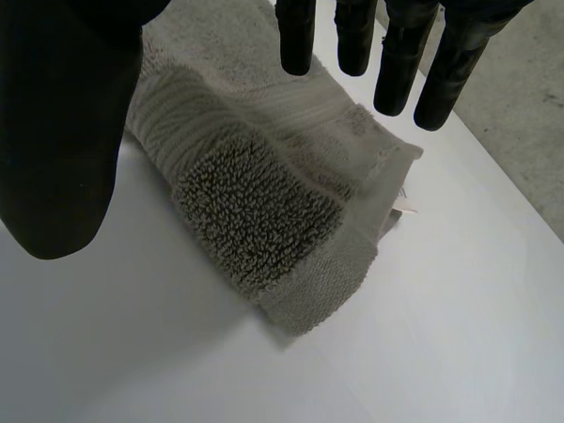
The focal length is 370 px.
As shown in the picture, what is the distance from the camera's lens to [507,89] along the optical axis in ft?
1.789

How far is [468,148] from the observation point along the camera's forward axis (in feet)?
1.741

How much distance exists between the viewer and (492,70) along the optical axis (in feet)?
1.795

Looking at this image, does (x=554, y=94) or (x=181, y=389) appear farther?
(x=554, y=94)

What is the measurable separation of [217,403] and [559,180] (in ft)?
2.023

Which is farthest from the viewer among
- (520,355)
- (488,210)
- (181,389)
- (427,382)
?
(488,210)

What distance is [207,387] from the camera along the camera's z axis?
13.3cm

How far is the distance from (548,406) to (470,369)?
91 mm

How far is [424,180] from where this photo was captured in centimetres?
36.2

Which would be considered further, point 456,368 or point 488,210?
point 488,210

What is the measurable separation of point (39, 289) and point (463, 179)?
441 millimetres

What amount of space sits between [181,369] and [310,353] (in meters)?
0.058

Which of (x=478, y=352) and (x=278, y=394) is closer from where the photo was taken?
(x=278, y=394)

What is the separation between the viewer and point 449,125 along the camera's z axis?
1.763ft

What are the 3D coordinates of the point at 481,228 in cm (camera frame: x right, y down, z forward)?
(20.4, 1.8, 37.7)

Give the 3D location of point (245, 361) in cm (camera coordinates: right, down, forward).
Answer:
(-1.4, 5.9, 14.7)

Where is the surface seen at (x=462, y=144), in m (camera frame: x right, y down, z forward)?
(0.255, -0.095, 0.522)

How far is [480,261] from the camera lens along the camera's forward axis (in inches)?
12.80

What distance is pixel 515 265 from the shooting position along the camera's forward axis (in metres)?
0.375

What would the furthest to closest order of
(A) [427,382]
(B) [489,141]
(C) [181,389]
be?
(B) [489,141] → (A) [427,382] → (C) [181,389]

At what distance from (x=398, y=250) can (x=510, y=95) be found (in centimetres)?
43.7

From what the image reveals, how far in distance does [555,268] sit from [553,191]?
6.13 inches

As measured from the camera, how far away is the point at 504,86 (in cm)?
54.5
